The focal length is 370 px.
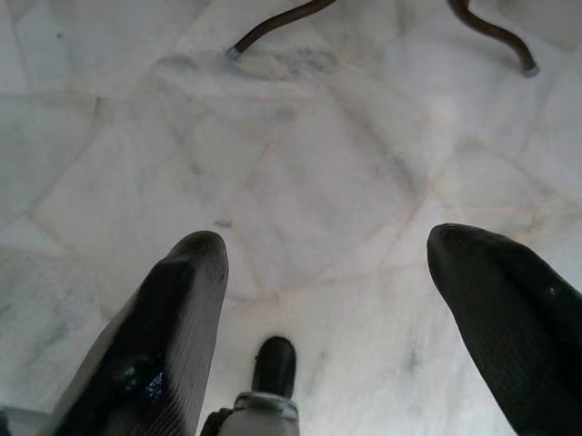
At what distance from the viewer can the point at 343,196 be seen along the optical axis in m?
0.707

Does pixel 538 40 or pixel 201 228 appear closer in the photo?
pixel 201 228

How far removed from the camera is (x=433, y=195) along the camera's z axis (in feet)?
2.316

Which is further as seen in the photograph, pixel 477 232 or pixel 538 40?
pixel 538 40

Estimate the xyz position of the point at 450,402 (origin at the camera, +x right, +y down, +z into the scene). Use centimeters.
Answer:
(27.0, 31.7, 62.1)

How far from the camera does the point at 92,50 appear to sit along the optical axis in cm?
84.4

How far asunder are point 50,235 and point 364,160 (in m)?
0.628

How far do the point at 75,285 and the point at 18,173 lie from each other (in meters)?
0.300

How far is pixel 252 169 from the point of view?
723 mm

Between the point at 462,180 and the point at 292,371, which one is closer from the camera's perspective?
the point at 292,371

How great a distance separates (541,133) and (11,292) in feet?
3.571

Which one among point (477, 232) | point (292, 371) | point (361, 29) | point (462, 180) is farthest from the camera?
point (361, 29)

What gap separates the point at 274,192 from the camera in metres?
0.712

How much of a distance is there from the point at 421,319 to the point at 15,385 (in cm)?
72.0

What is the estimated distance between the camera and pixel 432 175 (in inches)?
28.27

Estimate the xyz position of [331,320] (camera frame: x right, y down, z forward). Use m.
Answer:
(0.071, 0.186, 0.655)

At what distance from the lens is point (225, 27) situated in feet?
2.725

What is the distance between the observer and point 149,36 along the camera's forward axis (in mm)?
842

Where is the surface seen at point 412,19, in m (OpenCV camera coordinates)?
(0.281, -0.458, 0.846)

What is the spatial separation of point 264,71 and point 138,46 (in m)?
0.309

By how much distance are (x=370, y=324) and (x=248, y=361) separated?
0.736 feet

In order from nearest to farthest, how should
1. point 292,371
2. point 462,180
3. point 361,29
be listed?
1. point 292,371
2. point 462,180
3. point 361,29

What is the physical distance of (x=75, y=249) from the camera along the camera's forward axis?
2.281 ft
